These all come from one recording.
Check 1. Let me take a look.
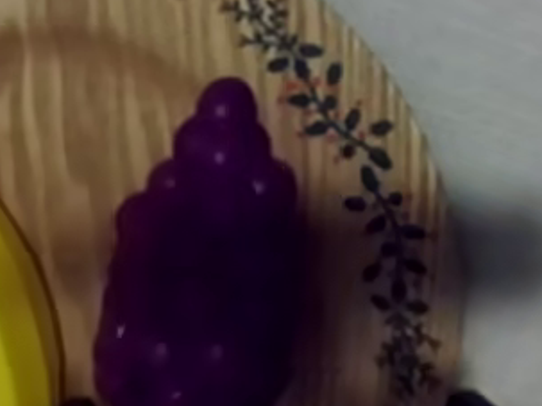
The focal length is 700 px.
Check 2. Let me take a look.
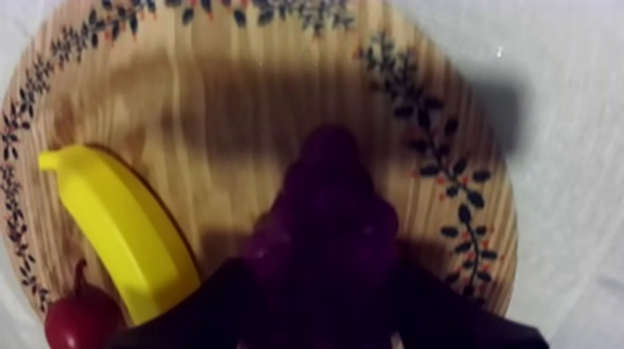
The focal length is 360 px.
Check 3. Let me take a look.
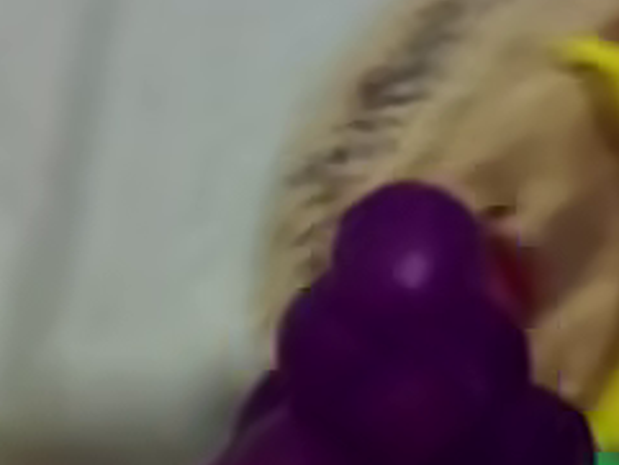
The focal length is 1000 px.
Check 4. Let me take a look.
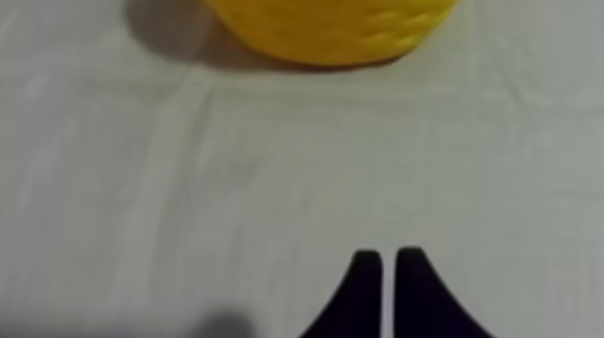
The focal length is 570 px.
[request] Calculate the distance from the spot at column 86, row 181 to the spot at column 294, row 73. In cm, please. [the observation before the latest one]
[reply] 9.9 cm
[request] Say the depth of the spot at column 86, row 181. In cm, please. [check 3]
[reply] 41.6 cm
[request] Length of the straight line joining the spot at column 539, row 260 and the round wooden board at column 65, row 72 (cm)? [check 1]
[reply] 19.5 cm
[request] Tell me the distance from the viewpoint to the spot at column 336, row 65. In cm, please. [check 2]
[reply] 14.3 cm
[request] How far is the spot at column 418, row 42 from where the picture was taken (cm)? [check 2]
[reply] 13.4 cm
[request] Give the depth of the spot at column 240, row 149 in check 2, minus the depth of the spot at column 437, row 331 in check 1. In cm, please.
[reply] -8.3 cm
